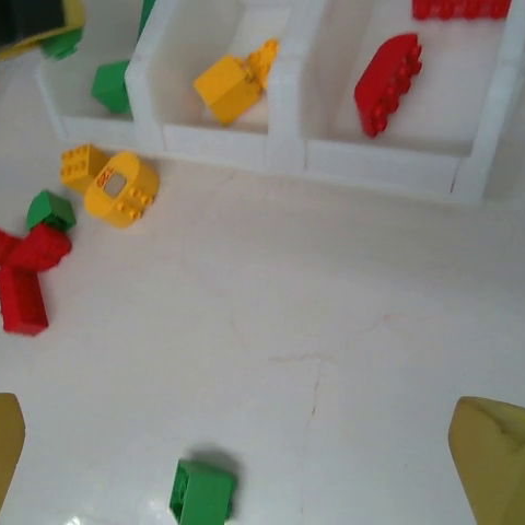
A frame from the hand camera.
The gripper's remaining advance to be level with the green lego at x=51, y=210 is 12 in.
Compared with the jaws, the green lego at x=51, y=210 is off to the left.
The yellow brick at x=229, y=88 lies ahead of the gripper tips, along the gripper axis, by 11 in.
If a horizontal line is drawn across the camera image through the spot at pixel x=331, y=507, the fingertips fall above it.
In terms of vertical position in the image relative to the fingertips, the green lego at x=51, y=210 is further up.
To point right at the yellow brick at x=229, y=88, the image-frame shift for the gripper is up.
